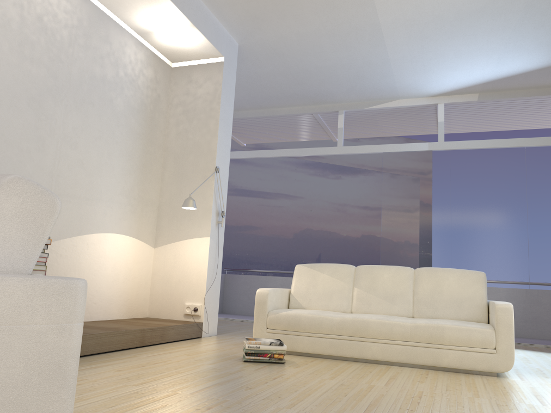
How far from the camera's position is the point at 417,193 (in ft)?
23.7

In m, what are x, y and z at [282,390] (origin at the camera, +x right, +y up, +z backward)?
(0.04, -1.06, -2.78)

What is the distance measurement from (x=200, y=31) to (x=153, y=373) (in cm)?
361

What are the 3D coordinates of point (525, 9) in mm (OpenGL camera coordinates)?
(2601, 2054, -5029)

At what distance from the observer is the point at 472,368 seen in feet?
12.3

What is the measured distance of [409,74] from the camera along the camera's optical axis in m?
6.66

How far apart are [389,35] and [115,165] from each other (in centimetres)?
346

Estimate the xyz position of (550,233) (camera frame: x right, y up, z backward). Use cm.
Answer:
(373, -36, -655)

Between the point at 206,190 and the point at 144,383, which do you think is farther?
the point at 206,190

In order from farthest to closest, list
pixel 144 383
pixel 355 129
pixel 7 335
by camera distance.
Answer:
1. pixel 355 129
2. pixel 144 383
3. pixel 7 335

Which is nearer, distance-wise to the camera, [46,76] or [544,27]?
[46,76]

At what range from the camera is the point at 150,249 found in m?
5.52

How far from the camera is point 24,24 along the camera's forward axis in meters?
3.90

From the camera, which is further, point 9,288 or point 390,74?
point 390,74

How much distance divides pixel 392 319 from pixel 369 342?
0.27m

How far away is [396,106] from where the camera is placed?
7.56 metres

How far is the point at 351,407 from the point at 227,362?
143 centimetres

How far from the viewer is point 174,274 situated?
17.8 ft

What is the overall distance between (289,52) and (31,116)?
3397 mm

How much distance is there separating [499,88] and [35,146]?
611 centimetres

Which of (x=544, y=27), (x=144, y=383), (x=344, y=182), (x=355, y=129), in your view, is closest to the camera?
(x=144, y=383)

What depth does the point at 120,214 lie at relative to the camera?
501 centimetres

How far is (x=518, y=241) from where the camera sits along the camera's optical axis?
21.9ft
